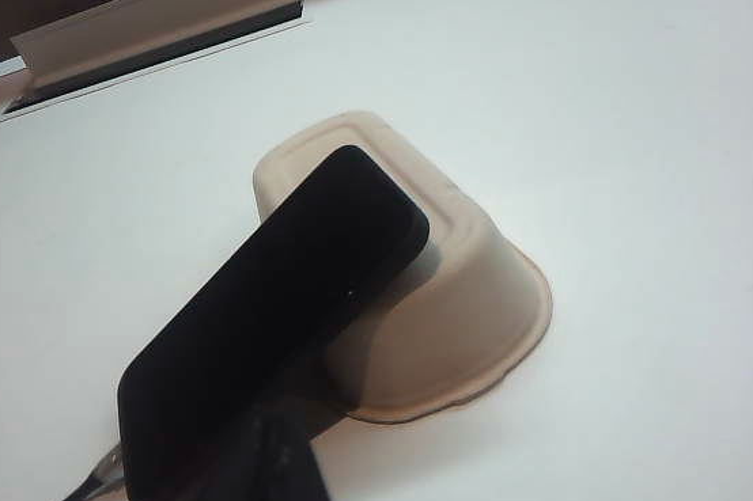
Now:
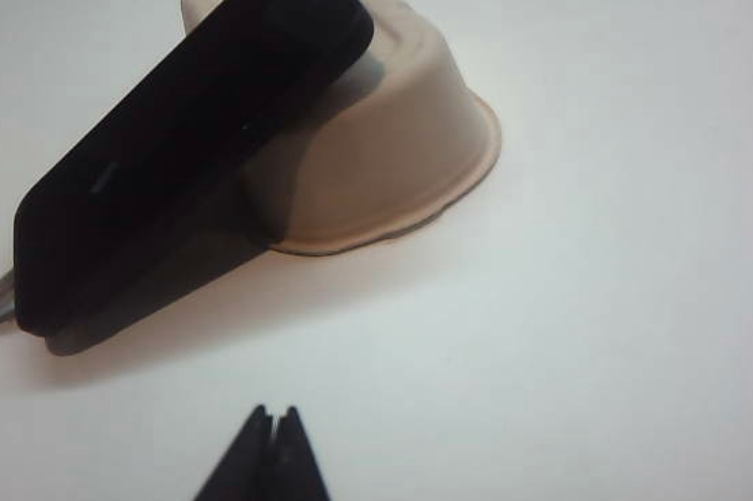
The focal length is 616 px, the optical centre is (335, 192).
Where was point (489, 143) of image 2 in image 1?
[542, 304]
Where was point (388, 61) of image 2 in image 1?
[443, 245]
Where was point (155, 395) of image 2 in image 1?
out of view
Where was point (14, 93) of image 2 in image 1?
[102, 255]
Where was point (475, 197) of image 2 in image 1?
[533, 360]
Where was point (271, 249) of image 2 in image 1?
[348, 416]
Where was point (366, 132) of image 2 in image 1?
[429, 312]
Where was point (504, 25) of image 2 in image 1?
[543, 180]
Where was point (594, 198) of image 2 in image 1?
[645, 362]
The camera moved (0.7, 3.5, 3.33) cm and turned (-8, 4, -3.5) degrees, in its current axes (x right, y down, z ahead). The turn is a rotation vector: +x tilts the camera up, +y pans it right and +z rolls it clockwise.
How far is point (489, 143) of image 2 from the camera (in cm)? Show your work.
Same point in image 1: (542, 304)
Lens distortion: small
Corrected for the turn = (542, 304) rotated by (8, -4, 3.5) degrees = (488, 226)
Disparity in y = 226 - 143 = 83 px
Pixels from centre = 226 - 192 = 34 px
Depth = (focal length * move down - pixels from centre * move ahead) / disparity = (616 * 3.5 - 34 * 3.33) / 83 = (2156 - 113.22) / 83 = 2042.78 / 83 = 24.6 cm
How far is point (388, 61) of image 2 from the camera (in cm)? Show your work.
Same point in image 1: (443, 245)
Lens distortion: small
Corrected for the turn = (443, 245) rotated by (8, -4, 3.5) degrees = (398, 164)
Disparity in y = 164 - 61 = 103 px
Pixels from centre = 164 - 192 = -28 px
Depth = (focal length * move down - pixels from centre * move ahead) / disparity = (616 * 3.5 - (-28) * 3.33) / 103 = (2156 - (-93.24)) / 103 = 2249.24 / 103 = 21.8 cm
